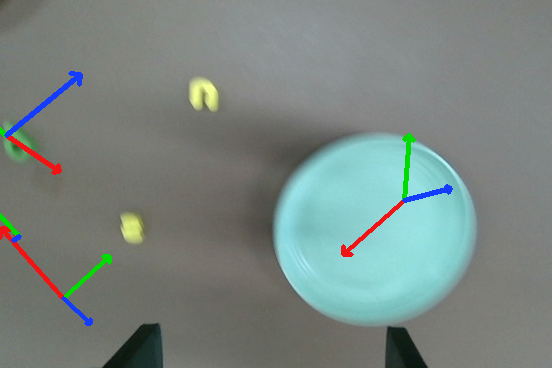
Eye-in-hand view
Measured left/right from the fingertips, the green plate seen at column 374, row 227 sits 9 centimeters to the right.
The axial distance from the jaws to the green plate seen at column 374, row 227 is 24 centimeters.
